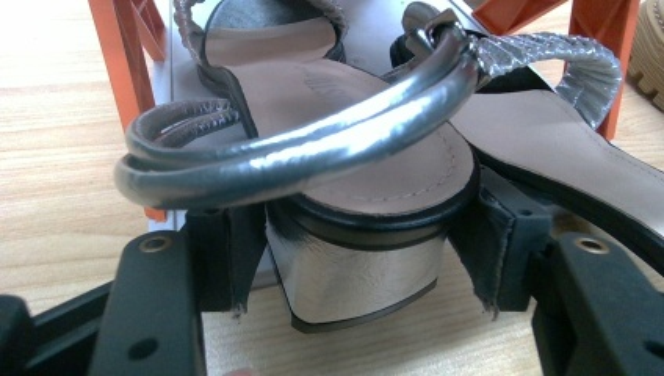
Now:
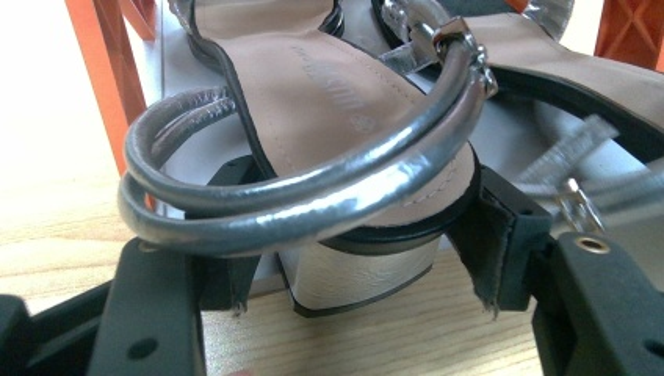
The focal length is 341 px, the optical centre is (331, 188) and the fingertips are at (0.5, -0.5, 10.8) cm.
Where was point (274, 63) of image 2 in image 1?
[278, 79]
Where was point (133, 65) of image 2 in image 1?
[149, 81]
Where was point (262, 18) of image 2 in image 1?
[268, 50]
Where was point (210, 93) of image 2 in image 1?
[215, 104]
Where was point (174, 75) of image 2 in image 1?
[182, 93]
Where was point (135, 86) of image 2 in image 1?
[150, 100]
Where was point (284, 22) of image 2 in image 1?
[289, 53]
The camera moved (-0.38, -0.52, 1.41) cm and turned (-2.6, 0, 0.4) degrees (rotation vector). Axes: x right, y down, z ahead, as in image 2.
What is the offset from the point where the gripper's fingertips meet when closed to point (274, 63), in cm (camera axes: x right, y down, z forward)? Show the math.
In image 1: (278, 79)
Lens distortion: small
Without the rotation = (278, 79) rotated by (2.6, 0, -0.4) degrees = (276, 62)
Shift in x = 276 - 274 = 2 px, too small to triangulate
Depth ~ 10.9 cm
Right of the camera = (x - centre x) * depth / focal length = (274 - 331) * 10.9 / 341 = -1.8 cm
Down from the camera = (y - centre y) * depth / focal length = (63 - 188) * 10.9 / 341 = -4.0 cm
Offset = (right, down, depth) - fingertips = (-1.8, -4.0, 10.9) - (0.5, -0.5, 10.8) = (-2.3, -3.5, 0.1) cm
Between the fingers? no
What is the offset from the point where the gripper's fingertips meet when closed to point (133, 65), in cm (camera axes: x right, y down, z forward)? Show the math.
In image 1: (149, 81)
Lens distortion: small
Without the rotation = (149, 81) rotated by (2.6, 0, -0.4) degrees = (145, 65)
Shift in x = 145 - 133 = 12 px
Pixels from centre = 145 - 331 = -186 px
Depth = (focal length * move right - pixels from centre * move ahead) / shift = (341 * (-0.38) - (-186) * 1.41) / 12 = (-129.58 - (-262.26)) / 12 = 132.68 / 12 = 11.1 cm
Right of the camera = (x - centre x) * depth / focal length = (133 - 331) * 11.1 / 341 = -6.4 cm
Down from the camera = (y - centre y) * depth / focal length = (65 - 188) * 11.1 / 341 = -4.0 cm
Offset = (right, down, depth) - fingertips = (-6.4, -4.0, 11.1) - (0.5, -0.5, 10.8) = (-6.9, -3.5, 0.3) cm
Between the fingers? no
